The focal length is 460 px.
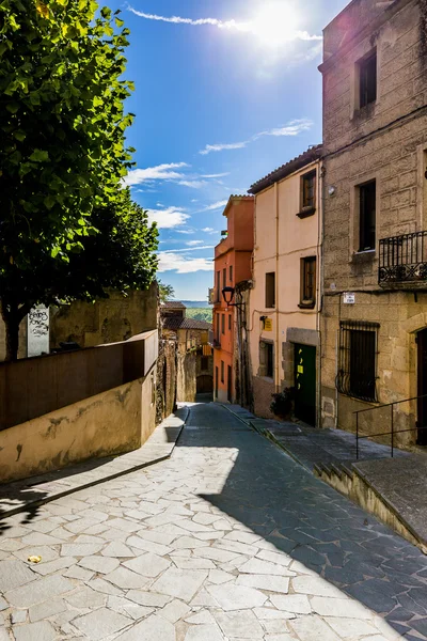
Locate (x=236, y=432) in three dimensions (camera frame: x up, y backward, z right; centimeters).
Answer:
(-361, -1478, 74)

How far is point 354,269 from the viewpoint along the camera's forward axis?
12188mm

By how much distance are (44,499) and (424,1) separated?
480 inches

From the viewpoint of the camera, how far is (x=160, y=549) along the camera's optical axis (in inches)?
205

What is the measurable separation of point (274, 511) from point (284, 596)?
2447 millimetres

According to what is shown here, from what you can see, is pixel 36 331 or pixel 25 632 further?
pixel 36 331

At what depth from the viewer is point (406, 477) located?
7008mm

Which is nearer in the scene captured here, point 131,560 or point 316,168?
point 131,560

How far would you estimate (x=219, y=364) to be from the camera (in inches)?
1238

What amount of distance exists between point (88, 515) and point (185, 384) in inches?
1121

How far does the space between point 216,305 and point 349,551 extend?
25.9 m

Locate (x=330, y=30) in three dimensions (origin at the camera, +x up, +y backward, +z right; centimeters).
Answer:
(849, -1338, 343)

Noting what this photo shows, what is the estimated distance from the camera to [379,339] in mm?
11062

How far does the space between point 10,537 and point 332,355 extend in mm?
9970

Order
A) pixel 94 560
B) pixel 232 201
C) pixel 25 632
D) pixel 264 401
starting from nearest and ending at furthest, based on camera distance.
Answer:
pixel 25 632
pixel 94 560
pixel 264 401
pixel 232 201

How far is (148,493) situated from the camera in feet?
24.2

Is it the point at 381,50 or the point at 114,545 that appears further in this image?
the point at 381,50

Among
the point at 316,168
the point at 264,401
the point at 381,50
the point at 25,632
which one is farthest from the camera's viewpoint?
the point at 264,401

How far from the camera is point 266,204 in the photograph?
1873 centimetres

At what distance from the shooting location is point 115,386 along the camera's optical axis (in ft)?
31.4

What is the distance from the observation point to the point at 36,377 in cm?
762

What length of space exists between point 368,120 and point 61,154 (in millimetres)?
8597

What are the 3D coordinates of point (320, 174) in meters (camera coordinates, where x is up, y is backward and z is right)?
(4.43, -13.88, 3.26)
